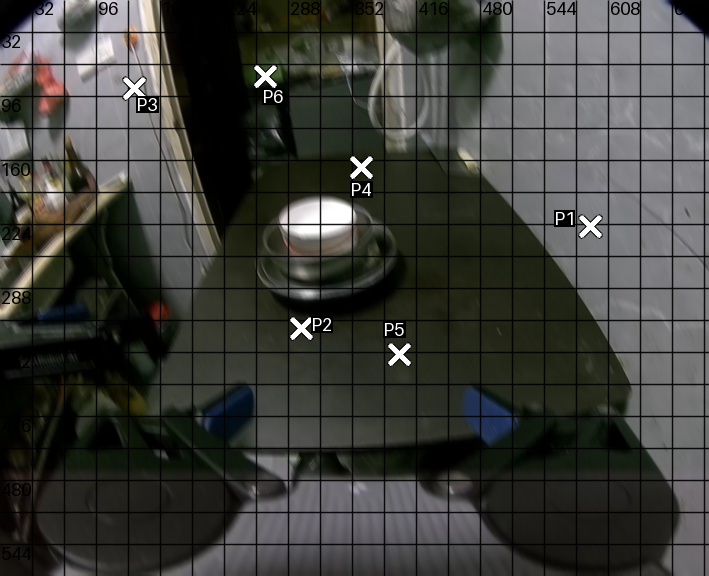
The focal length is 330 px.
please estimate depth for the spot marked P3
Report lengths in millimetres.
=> 708
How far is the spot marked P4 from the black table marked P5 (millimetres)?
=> 498
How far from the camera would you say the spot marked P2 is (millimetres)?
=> 325
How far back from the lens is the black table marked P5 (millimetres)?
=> 291
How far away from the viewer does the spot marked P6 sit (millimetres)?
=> 1659
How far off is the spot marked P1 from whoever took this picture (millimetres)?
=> 294
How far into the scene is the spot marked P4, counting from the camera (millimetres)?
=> 662
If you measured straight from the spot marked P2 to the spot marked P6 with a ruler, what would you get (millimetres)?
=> 2028
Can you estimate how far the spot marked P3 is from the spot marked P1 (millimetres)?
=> 1224
